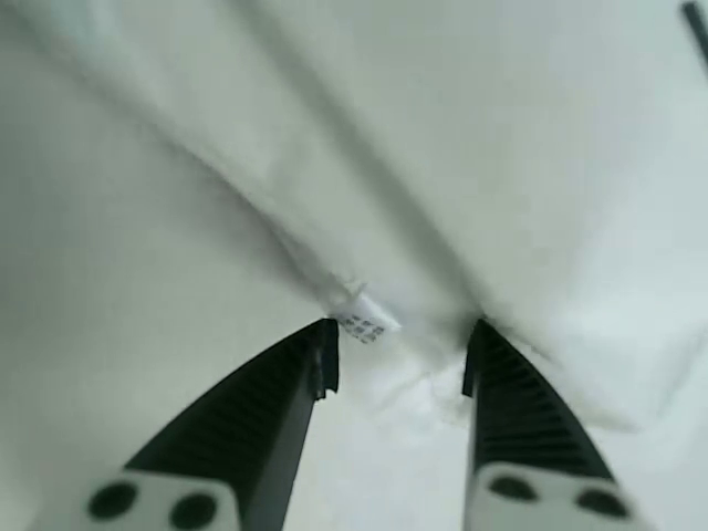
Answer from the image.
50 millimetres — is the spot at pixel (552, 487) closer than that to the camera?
No
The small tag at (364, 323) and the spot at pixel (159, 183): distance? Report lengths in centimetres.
6.4 centimetres
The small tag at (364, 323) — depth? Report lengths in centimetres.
13.7 centimetres
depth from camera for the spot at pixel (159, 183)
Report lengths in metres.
0.122 metres
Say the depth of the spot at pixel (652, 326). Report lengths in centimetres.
13.6 centimetres
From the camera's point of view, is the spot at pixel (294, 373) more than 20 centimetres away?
No
